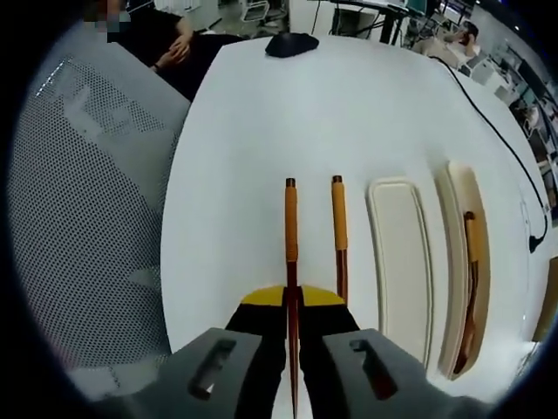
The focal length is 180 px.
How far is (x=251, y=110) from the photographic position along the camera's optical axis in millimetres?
189

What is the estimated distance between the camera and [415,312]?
0.109m

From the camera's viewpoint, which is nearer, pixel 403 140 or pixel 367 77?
pixel 403 140

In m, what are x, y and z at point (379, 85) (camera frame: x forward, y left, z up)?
(0.202, -0.132, 0.172)

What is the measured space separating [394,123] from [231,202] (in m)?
0.196

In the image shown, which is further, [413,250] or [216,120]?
[216,120]

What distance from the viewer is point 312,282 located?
127mm

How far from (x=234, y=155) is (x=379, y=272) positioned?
6.45 inches

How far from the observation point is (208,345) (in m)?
0.049

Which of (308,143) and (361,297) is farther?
(308,143)

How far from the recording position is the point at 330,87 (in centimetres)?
19.8

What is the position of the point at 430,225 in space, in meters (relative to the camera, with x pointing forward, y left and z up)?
(0.133, -0.131, -0.020)

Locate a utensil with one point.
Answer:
[472,279]

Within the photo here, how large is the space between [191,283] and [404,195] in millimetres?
202

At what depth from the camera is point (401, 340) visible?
101mm

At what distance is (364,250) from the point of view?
0.132 metres

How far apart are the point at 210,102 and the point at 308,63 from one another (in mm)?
159

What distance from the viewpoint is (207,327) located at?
11.5 cm
